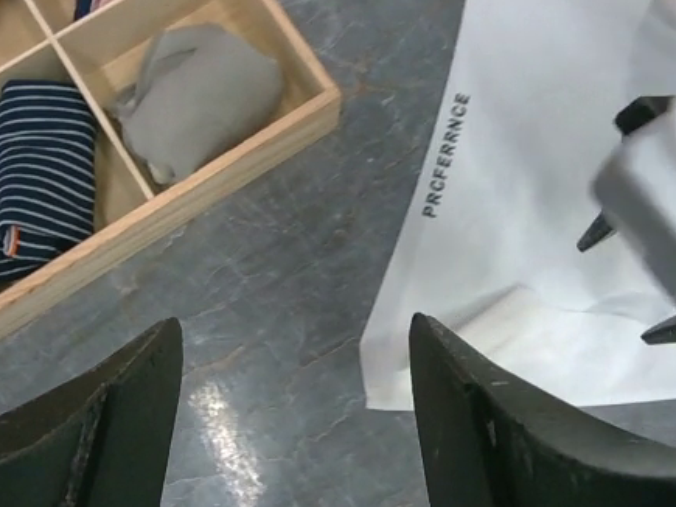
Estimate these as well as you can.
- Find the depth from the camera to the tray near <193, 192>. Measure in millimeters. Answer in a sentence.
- The camera sees the tray near <193, 192> at a depth of 320 millimeters.
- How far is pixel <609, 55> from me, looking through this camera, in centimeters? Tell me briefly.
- From the lens, pixel <609, 55> is about 38.6 centimeters away.
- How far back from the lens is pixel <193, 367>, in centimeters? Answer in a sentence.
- The estimated depth of pixel <193, 367> from the camera is 34.5 centimeters.
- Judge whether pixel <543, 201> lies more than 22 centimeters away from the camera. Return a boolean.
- True
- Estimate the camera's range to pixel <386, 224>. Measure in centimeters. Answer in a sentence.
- From the viewpoint of this photo, pixel <386, 224> is 36.3 centimeters away.
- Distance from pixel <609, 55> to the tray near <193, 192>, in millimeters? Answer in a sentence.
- The distance of the tray near <193, 192> from pixel <609, 55> is about 270 millimeters.
